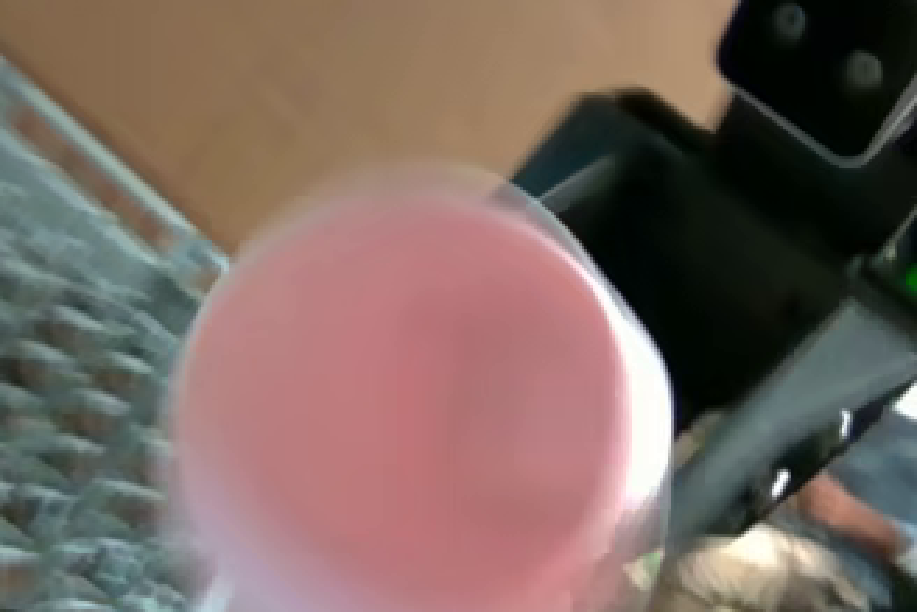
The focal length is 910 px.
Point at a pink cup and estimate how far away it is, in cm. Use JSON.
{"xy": [423, 384], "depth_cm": 12.5}
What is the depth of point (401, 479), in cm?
12.4
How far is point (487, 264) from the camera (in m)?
0.13
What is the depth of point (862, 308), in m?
0.20
